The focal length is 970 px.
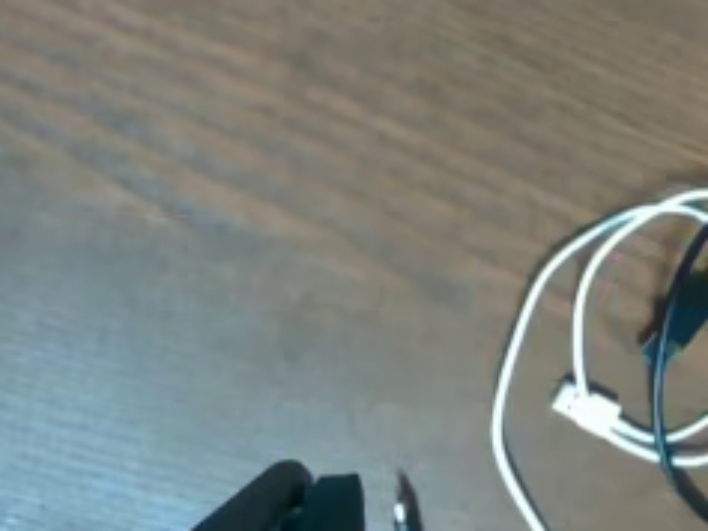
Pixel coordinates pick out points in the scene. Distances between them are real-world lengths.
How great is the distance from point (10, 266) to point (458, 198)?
0.16 m

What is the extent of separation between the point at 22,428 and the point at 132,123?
112mm

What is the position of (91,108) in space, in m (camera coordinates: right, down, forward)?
(-0.090, -0.056, 0.367)

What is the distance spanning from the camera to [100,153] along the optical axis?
36.9 cm

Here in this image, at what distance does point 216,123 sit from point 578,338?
0.531 ft

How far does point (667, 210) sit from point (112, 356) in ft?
0.71

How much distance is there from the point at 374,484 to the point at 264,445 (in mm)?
44

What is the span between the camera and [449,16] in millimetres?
375

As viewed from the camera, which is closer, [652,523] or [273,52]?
[273,52]

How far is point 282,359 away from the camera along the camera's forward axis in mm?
380

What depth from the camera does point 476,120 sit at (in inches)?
14.90

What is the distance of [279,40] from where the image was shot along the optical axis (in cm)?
37.0

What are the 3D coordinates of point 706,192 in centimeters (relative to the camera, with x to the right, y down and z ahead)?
(14.5, -2.9, 38.2)

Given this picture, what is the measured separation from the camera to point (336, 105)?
1.226 feet

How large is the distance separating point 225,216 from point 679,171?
181 millimetres

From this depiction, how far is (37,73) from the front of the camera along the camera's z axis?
0.36 m

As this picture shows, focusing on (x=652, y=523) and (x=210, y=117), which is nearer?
(x=210, y=117)

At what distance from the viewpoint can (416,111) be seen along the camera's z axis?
376 mm

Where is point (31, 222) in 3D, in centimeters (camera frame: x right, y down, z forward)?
(-10.8, -1.6, 36.9)

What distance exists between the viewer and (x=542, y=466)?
15.42 inches
